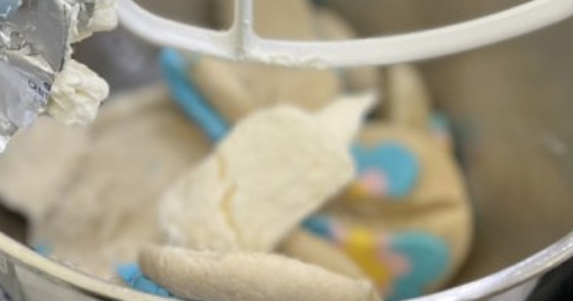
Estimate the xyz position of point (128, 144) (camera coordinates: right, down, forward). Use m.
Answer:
(-0.07, 0.00, 0.47)

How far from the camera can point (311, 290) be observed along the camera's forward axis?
298mm

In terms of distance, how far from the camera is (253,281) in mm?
291

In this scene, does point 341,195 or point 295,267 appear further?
point 341,195

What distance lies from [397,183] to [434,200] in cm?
2

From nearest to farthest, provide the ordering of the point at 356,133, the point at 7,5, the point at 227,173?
the point at 7,5, the point at 227,173, the point at 356,133

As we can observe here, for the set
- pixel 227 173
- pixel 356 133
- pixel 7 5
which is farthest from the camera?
pixel 356 133

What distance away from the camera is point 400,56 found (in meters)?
0.34

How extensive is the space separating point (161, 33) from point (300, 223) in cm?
11

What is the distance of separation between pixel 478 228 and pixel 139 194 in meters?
0.14

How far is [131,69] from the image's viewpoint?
0.49 metres

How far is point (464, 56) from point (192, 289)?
0.73 feet

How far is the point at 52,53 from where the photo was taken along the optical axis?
0.28m

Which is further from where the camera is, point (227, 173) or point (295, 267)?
point (227, 173)

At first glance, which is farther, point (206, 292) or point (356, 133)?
point (356, 133)

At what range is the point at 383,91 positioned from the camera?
498 millimetres

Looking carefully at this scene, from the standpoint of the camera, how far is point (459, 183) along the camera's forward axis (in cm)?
46

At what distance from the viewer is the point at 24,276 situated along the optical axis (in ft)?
0.91

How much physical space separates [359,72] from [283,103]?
5 centimetres

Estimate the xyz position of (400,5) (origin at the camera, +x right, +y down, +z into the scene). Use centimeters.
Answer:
(5, -7, 50)

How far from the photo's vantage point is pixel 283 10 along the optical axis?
490 mm

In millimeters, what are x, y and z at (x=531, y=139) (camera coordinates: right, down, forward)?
(99, -4, 454)

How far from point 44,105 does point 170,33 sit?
0.19 ft
